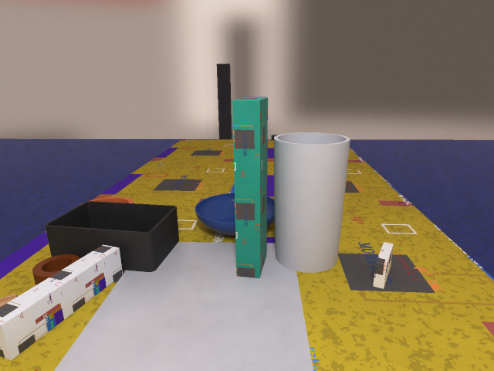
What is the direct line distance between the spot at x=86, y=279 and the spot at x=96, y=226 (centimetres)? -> 17.8 cm.
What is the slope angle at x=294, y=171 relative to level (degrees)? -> 89 degrees.
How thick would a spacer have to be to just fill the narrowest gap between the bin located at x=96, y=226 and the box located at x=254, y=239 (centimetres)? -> 10.2 cm.
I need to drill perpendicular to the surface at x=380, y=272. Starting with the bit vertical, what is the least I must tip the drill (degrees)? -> 90 degrees.
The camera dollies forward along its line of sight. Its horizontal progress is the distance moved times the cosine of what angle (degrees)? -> 17 degrees.
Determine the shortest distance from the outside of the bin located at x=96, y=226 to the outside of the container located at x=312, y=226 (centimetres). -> 14.2 cm.
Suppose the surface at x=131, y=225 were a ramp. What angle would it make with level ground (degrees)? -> 90 degrees.
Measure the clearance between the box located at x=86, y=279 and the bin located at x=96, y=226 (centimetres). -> 0.7 cm.
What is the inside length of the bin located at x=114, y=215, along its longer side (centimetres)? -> 13.8 cm.
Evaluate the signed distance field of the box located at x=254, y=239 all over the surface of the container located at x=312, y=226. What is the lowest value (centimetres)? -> 0.8 cm.
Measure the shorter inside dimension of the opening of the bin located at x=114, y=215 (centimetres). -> 8.8 cm.
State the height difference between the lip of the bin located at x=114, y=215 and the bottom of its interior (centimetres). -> 5.0 cm.
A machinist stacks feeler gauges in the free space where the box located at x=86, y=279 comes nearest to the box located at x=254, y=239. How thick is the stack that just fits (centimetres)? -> 13.9 cm.
